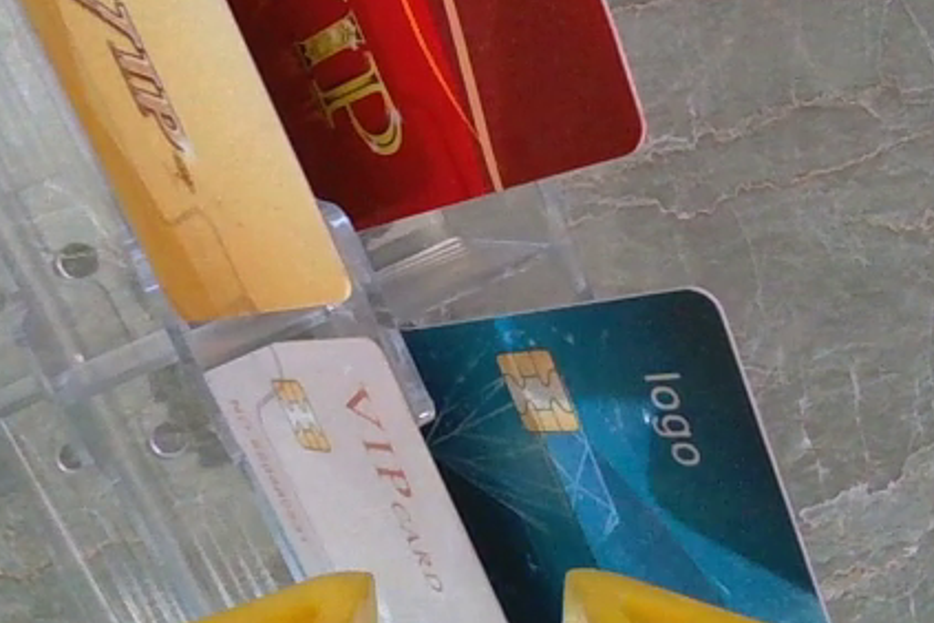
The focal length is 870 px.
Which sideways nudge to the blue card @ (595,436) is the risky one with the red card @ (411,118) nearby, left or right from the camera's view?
left

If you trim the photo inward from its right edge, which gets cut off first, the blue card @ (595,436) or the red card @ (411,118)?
the blue card

